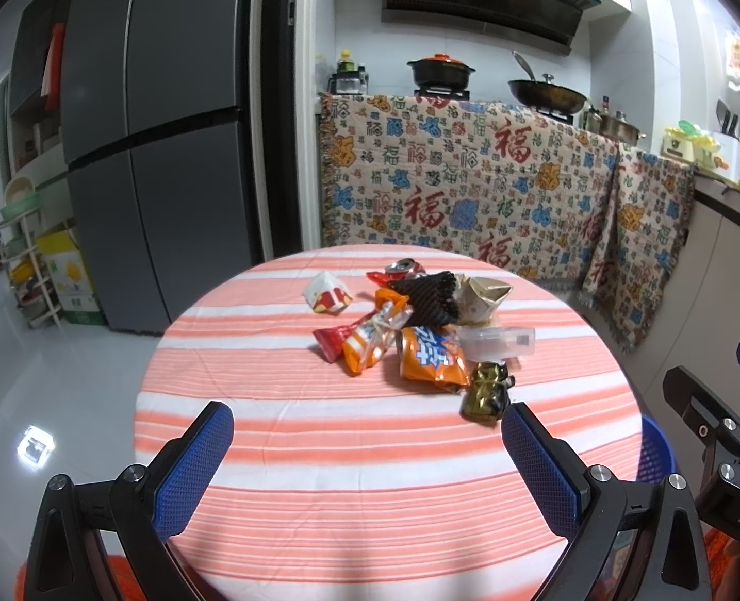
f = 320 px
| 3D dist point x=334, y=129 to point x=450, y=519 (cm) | 87.0 |
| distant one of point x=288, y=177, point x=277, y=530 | point x=288, y=177 |
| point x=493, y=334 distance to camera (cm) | 34.4 |
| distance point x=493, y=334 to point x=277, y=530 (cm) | 29.8 |
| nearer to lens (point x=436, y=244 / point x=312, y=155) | point x=312, y=155 |
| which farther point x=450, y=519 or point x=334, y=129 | point x=334, y=129 |
